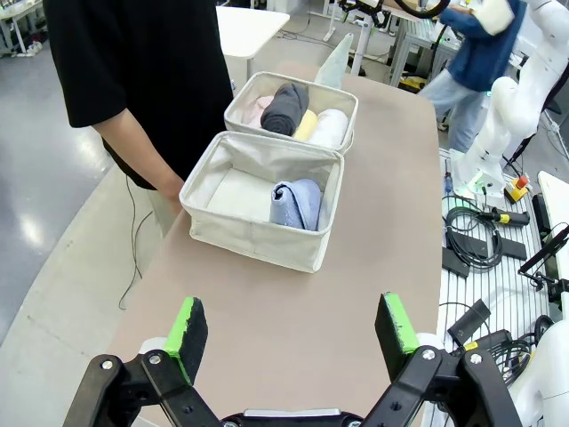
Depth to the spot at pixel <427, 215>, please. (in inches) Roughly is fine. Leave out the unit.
29

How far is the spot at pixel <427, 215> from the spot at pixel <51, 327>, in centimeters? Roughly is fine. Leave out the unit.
172

